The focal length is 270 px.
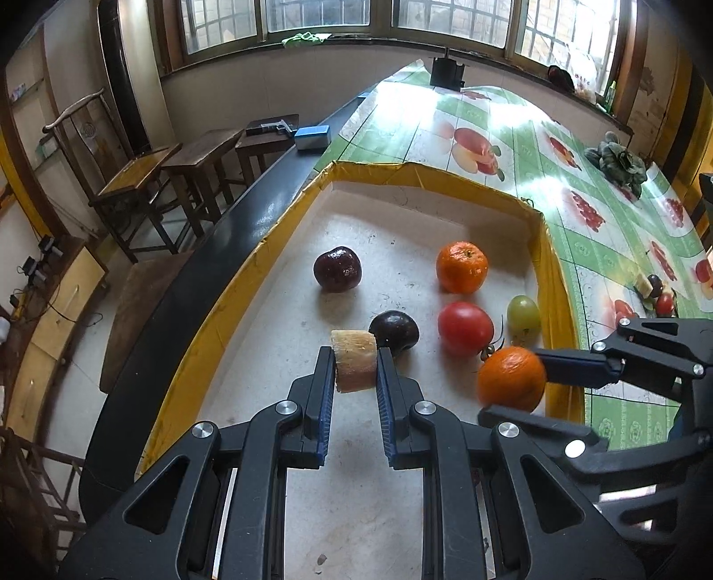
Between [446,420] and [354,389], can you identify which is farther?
[354,389]

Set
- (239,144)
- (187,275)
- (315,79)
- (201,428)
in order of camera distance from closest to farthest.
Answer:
(201,428) → (187,275) → (239,144) → (315,79)

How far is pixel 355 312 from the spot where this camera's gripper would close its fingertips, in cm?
4.7

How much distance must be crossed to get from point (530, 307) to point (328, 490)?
0.16 m

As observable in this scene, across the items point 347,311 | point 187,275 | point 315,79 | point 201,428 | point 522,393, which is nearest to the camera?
point 201,428

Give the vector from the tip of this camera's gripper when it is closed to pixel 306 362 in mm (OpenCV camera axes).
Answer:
(-27, 6, 22)

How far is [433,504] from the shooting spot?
47 millimetres

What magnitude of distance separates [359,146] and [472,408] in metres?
0.26

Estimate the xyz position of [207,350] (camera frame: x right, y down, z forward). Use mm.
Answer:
(-73, 29, 123)

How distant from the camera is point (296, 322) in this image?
166mm

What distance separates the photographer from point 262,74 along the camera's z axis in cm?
104.7

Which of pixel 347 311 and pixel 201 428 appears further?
pixel 347 311

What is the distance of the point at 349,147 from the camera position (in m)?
0.26

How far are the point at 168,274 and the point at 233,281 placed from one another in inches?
22.41

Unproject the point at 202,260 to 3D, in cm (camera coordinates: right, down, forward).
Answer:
(-12.5, -2.6, 20.2)

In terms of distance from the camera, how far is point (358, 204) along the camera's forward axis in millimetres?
227

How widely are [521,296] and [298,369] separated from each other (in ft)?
0.50

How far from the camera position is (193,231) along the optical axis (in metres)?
1.26

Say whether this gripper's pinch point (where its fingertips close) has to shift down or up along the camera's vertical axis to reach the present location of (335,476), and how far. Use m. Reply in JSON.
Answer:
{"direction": "down", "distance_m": 0.060}

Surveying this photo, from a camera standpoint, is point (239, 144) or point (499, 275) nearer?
point (499, 275)

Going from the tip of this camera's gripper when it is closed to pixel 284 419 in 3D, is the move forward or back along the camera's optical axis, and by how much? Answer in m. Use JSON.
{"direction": "back", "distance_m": 0.057}

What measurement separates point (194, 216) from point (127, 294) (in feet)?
2.71

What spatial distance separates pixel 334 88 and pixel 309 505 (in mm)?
1469

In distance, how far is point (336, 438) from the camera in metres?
0.13

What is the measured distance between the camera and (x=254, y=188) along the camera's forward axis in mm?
259

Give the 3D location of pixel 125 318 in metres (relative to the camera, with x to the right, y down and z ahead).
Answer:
(-0.534, 0.063, 0.478)

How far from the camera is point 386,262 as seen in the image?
19.5 centimetres
